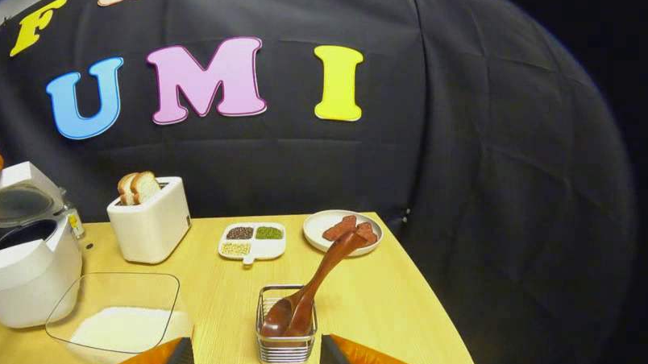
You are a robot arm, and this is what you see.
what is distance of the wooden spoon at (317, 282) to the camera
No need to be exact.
approximately 30 cm

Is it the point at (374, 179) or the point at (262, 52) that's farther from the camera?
the point at (374, 179)

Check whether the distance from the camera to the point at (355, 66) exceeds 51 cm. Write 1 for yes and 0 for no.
1

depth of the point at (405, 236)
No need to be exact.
approximately 105 cm

